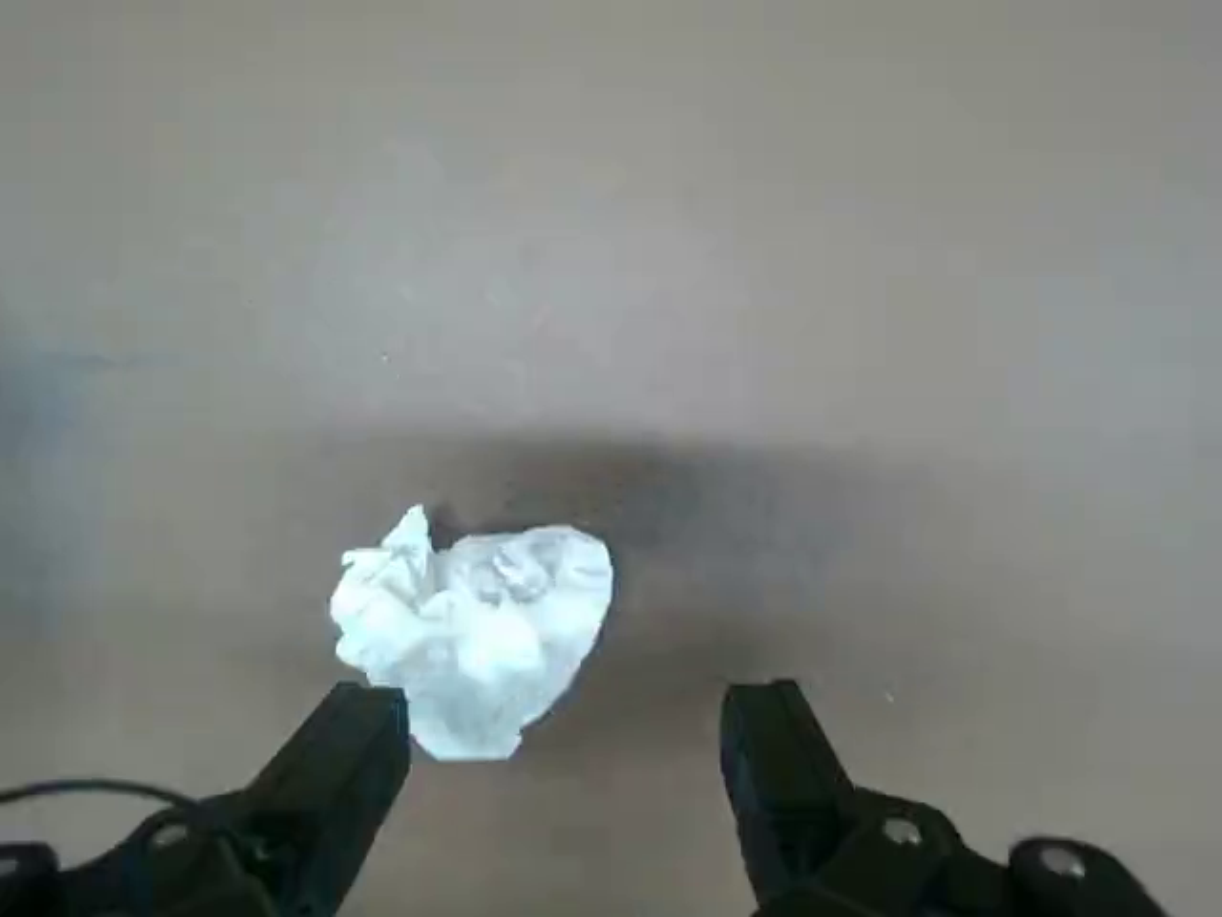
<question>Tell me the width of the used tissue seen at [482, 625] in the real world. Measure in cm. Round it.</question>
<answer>8 cm</answer>
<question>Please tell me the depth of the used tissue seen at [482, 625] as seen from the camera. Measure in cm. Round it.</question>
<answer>22 cm</answer>
